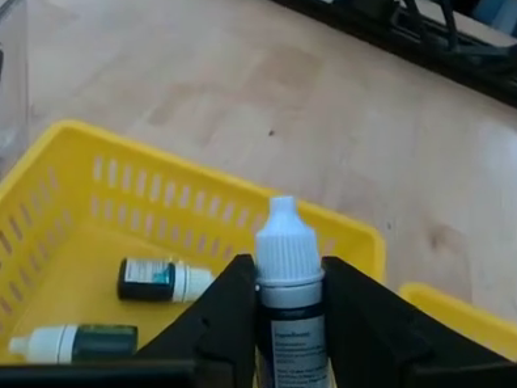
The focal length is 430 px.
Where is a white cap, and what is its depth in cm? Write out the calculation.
Position in the image: (288, 260)
Opposite edges: (284, 196), (290, 285)
Size in pixels = sqrt((290 - 284)**2 + (285 - 196)**2) = 89 px
Actual size ~ 2.1 cm
Distance from the camera = focal length * actual size / size in pixels = 430 * 2.1 / 89 = 10.1 cm
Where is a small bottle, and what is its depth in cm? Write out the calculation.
Position in the image: (155, 279)
Opposite edges: (163, 300), (166, 261)
Size in pixels = sqrt((166 - 163)**2 + (300 - 261)**2) = 39 px
Actual size ~ 1.8 cm
Distance from the camera = focal length * actual size / size in pixels = 430 * 1.8 / 39 = 19.8 cm
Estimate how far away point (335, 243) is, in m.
0.191
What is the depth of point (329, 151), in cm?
30.7
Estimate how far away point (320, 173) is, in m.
0.290
